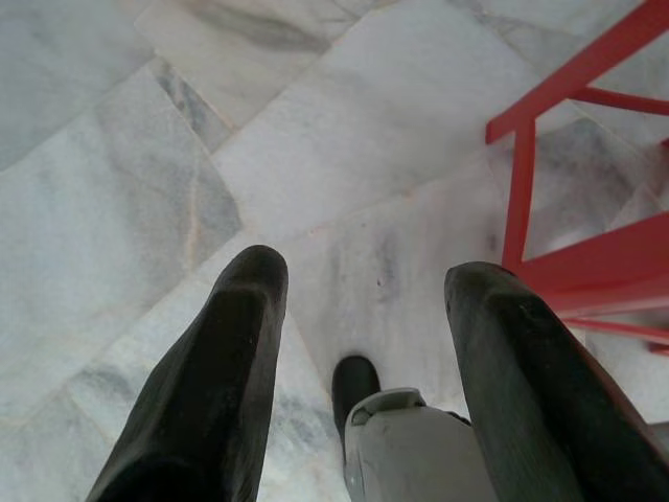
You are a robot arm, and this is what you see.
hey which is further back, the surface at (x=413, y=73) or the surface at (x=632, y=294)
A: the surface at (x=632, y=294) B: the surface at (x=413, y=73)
B
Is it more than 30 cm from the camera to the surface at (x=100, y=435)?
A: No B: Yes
B
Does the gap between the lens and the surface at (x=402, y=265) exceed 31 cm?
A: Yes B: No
A
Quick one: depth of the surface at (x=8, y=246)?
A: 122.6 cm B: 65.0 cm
B
